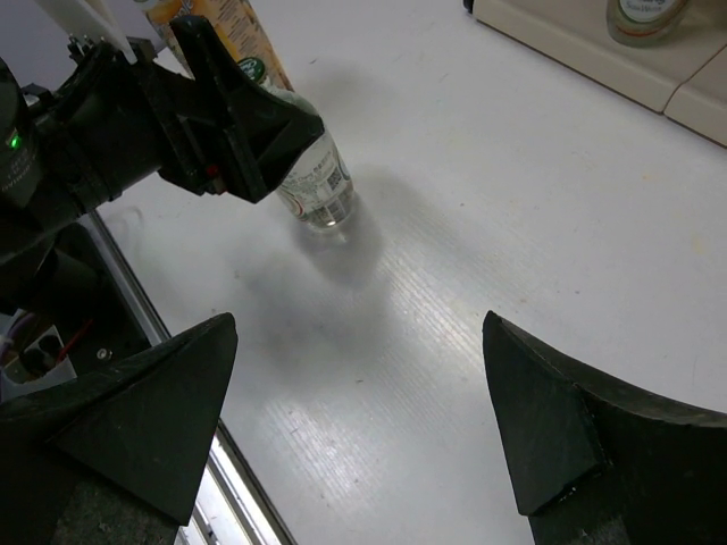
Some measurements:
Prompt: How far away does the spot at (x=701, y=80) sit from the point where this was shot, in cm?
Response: 36.7 centimeters

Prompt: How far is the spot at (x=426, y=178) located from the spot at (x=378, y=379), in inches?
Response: 7.6 inches

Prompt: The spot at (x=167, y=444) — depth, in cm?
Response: 10.2 centimeters

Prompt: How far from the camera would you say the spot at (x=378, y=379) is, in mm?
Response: 356 millimeters

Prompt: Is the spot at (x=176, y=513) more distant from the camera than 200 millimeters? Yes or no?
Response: no

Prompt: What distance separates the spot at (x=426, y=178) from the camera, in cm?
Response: 42.5 centimeters

